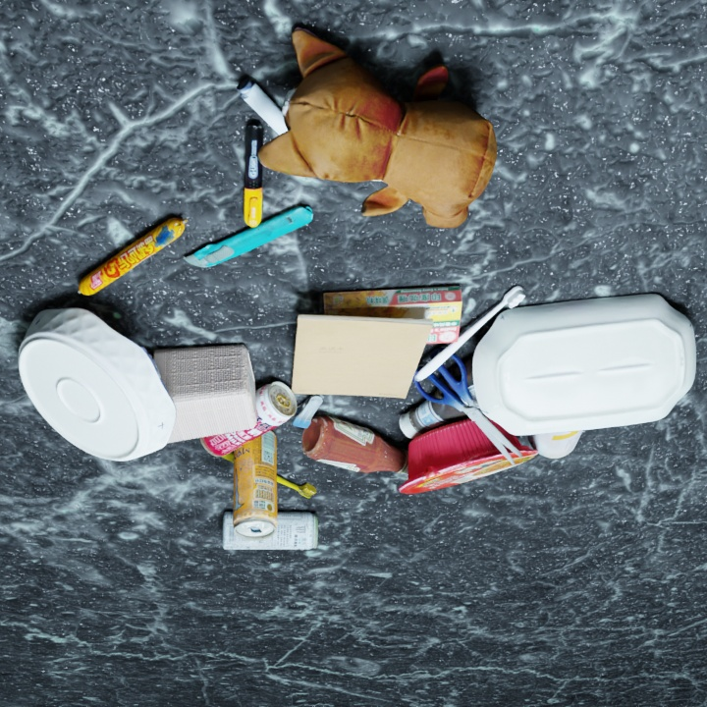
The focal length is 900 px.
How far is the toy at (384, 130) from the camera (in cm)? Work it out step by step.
Opposite edges: (286, 110), (493, 167)
Actual span parallel to the image plane ~ 18.8 cm
Span in pixels = sqrt((493 - 286)**2 + (167 - 110)**2) = 215 px
Distance from the camera = focal length * actual span / span in pixels = 900 * 18.8 / 215 = 78.7 cm
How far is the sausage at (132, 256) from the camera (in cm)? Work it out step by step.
Opposite edges: (78, 291), (185, 220)
Actual span parallel to the image plane ~ 13.4 cm
Span in pixels = sqrt((185 - 78)**2 + (291 - 220)**2) = 128 px
Distance from the camera = focal length * actual span / span in pixels = 900 * 13.4 / 128 = 94.2 cm
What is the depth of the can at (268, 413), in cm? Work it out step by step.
Opposite edges: (215, 456), (290, 389)
Actual span parallel to the image plane ~ 13.0 cm
Span in pixels = sqrt((290 - 215)**2 + (456 - 389)**2) = 101 px
Distance from the camera = focal length * actual span / span in pixels = 900 * 13.0 / 101 = 115.8 cm
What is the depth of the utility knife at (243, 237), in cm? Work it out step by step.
Opposite edges: (190, 264), (312, 211)
Actual span parallel to the image plane ~ 13.8 cm
Span in pixels = sqrt((312 - 190)**2 + (264 - 211)**2) = 133 px
Distance from the camera = focal length * actual span / span in pixels = 900 * 13.8 / 133 = 93.4 cm
